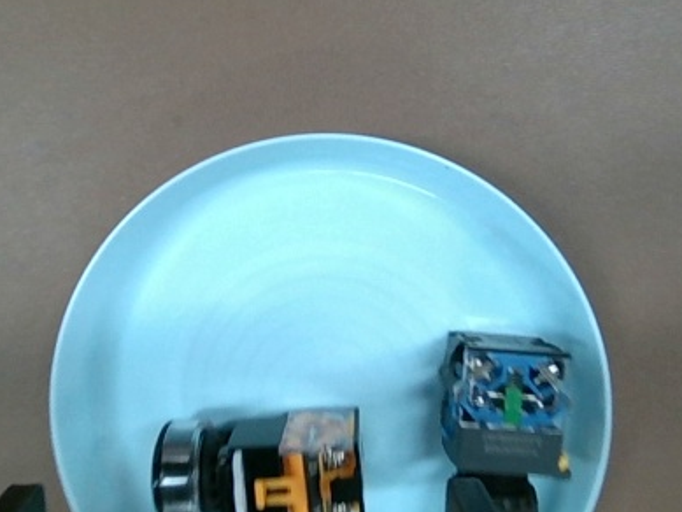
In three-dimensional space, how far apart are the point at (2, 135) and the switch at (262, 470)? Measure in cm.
14.9 cm
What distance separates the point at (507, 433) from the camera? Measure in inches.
It's about 8.4 in away.
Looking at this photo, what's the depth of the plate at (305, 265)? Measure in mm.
237 mm, roughly.
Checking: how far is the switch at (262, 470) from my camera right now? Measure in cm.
Around 20.8 cm.
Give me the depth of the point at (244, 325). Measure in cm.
The camera is 23.9 cm from the point at (244, 325).
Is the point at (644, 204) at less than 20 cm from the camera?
no
